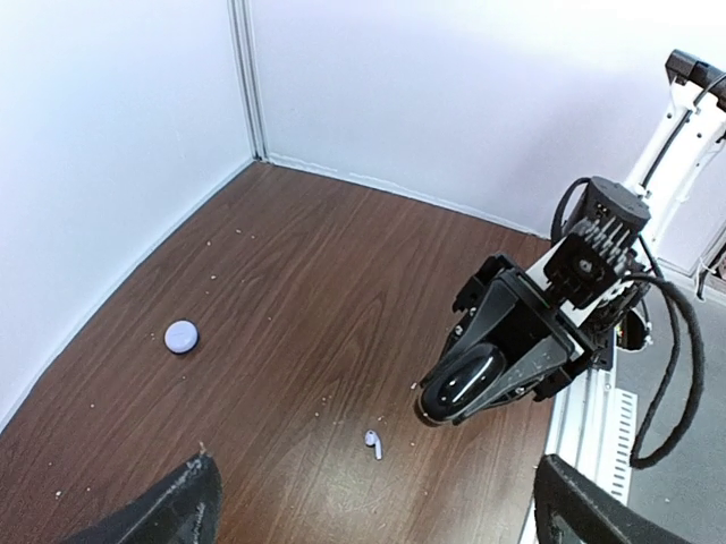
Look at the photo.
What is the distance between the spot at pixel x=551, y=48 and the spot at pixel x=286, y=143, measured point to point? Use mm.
They're about 605 mm apart.
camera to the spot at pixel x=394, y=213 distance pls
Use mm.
Around 690 mm.
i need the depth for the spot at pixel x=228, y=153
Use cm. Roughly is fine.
It's 78 cm away.
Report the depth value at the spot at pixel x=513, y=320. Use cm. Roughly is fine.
Maybe 23 cm.
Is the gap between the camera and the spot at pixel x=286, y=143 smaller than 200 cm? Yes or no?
yes
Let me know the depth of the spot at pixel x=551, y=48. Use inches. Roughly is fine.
It's about 19 in away.
